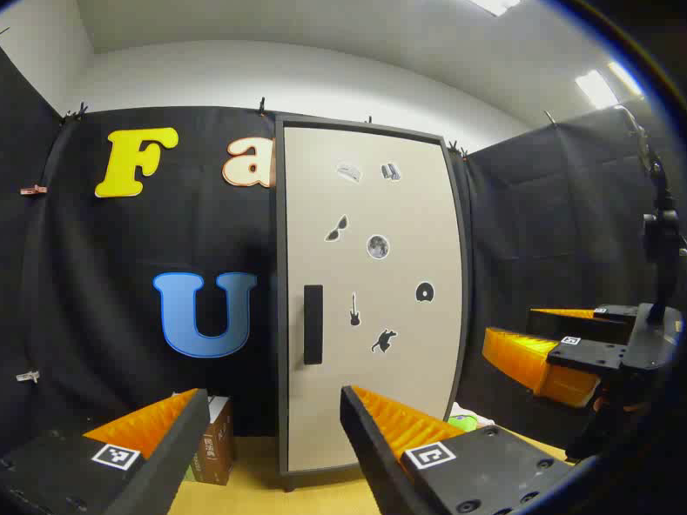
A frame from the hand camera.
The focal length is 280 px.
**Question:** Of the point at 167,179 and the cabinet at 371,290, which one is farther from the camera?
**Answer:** The point at 167,179

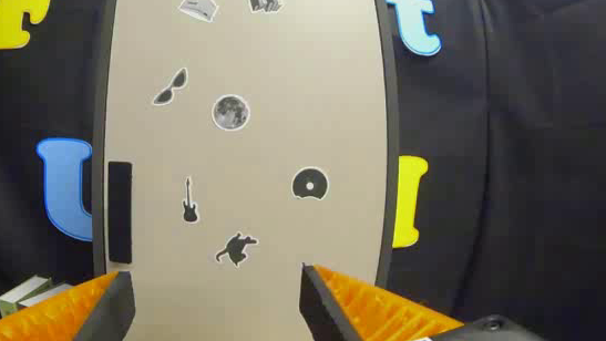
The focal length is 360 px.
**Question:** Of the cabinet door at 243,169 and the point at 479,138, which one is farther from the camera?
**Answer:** The point at 479,138

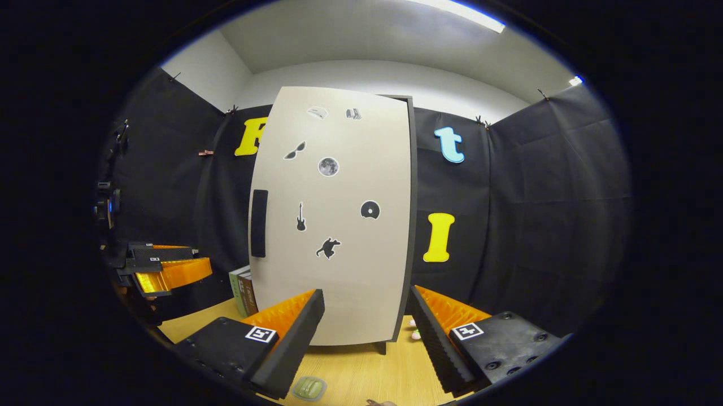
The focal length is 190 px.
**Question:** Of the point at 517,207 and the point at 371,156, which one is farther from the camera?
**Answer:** The point at 517,207

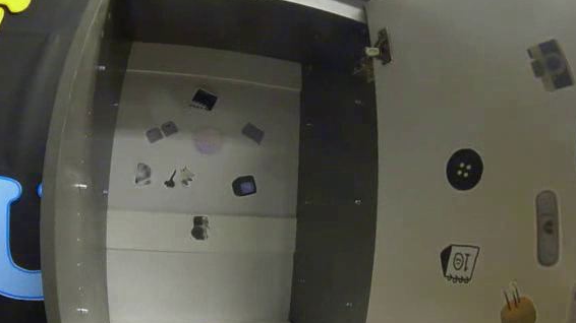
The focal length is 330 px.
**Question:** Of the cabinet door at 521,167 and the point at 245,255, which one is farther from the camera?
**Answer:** The point at 245,255

